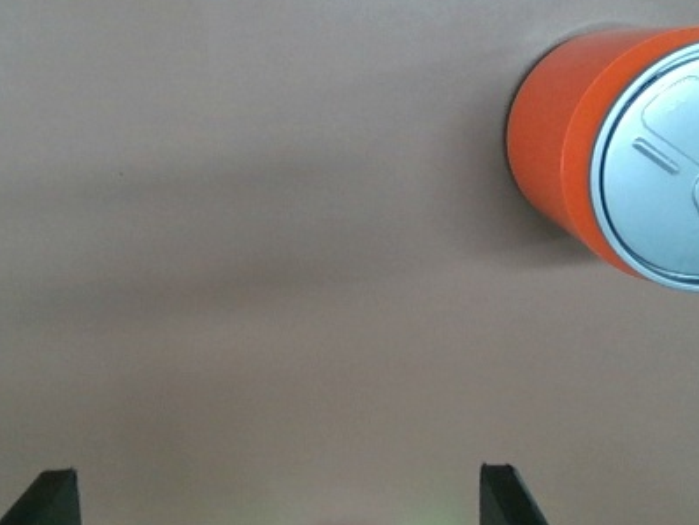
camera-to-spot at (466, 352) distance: 68.7 cm.
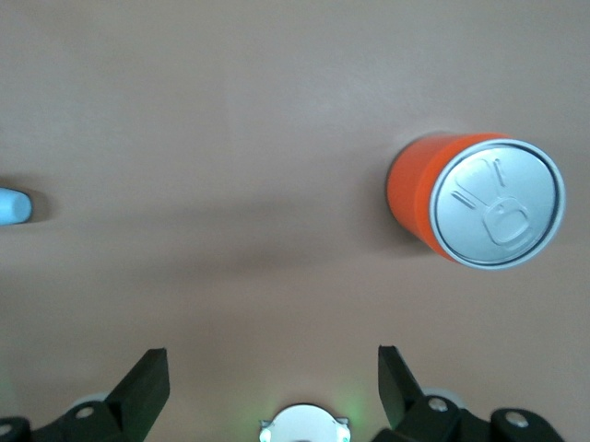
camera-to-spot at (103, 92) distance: 60.0 cm.
